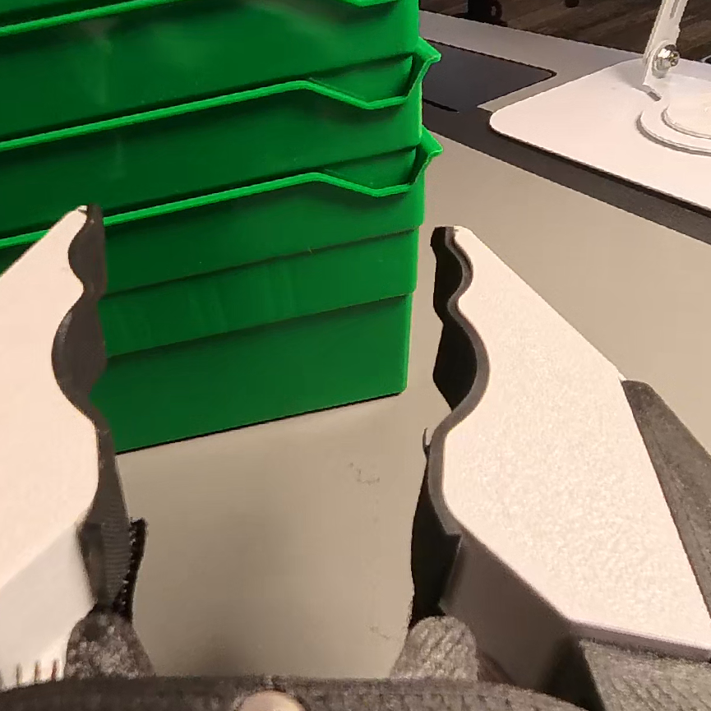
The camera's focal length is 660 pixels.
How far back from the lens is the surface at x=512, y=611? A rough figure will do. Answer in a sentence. Seen from the camera, the surface at x=512, y=611 lies at a depth of 7 centimeters.
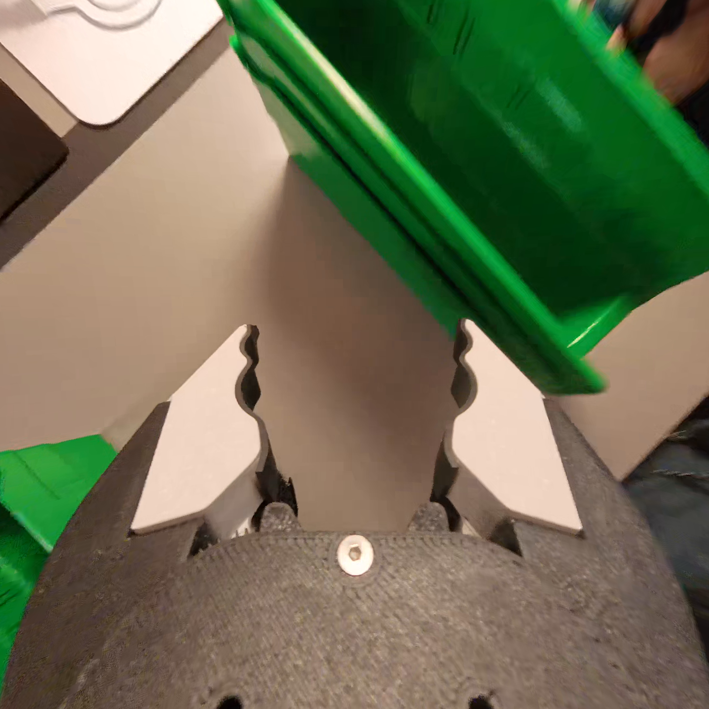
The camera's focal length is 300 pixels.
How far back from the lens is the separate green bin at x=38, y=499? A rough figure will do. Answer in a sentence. Seen from the camera, the separate green bin at x=38, y=499 lies at a depth of 19 centimeters.
